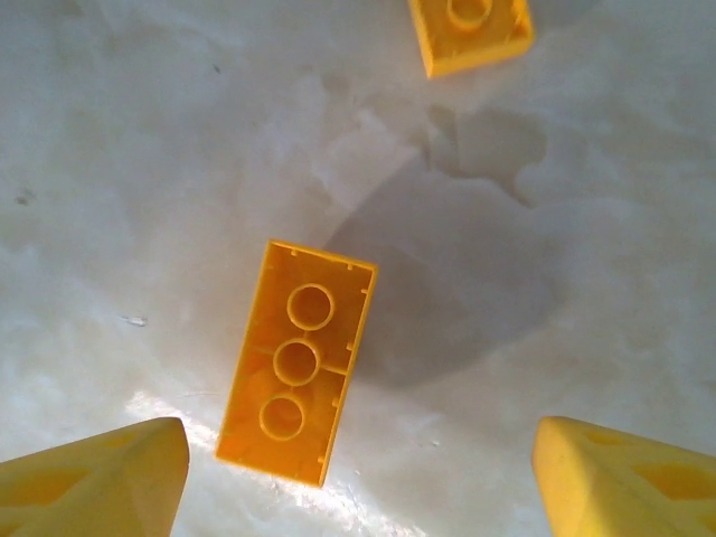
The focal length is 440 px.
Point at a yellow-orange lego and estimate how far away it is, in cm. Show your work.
Position in the image: (311, 301)
Edges: (267, 472), (324, 252)
Size in pixels = √((324 - 267)² + (472 - 252)²) = 227 px
True size ≈ 6.3 cm
Distance from the camera = focal length × true size / size in pixels = 440 × 6.3 / 227 = 12.2 cm
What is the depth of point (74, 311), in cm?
14.7
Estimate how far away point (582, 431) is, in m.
0.08
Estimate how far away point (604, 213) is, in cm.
14.0
